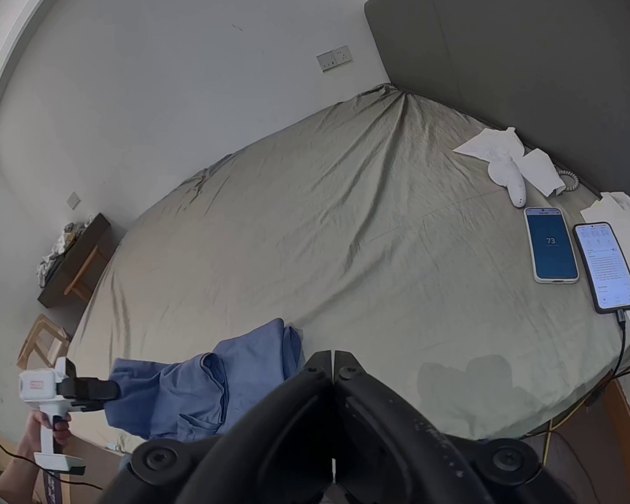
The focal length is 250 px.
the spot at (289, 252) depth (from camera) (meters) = 0.529
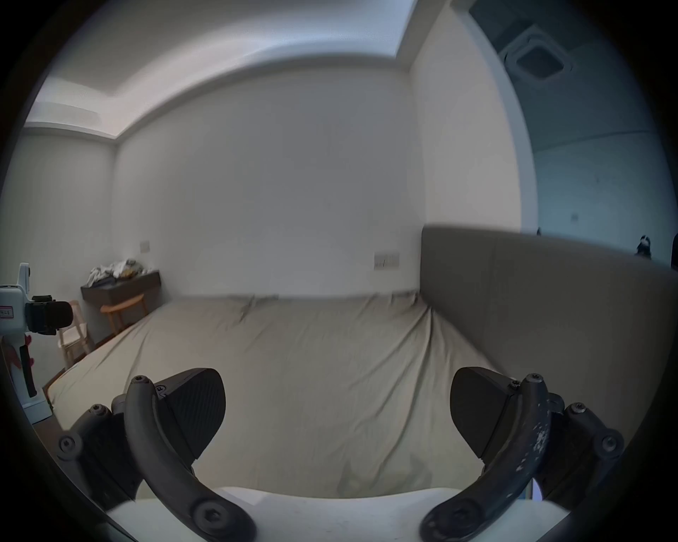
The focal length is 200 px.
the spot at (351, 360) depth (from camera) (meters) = 0.717
